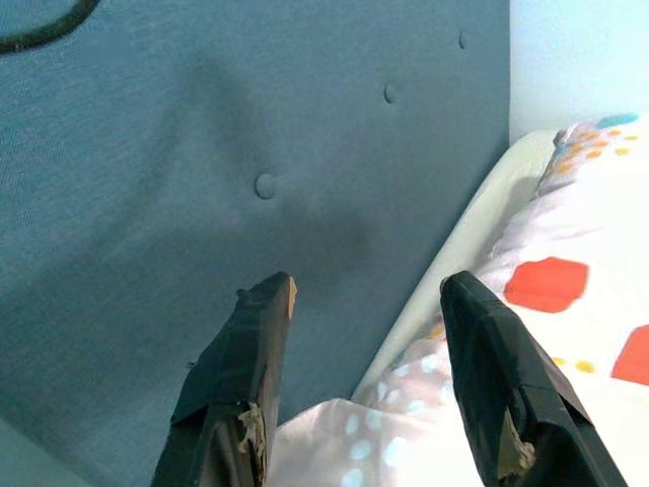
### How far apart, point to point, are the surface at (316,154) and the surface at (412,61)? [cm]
19

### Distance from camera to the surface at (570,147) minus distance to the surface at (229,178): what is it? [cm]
23

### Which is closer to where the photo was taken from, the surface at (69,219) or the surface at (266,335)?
surface at (266,335)

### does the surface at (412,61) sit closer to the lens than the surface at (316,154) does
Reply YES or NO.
NO

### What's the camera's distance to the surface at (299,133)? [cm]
34

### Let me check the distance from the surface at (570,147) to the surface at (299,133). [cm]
38

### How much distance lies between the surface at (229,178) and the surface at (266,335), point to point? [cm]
23

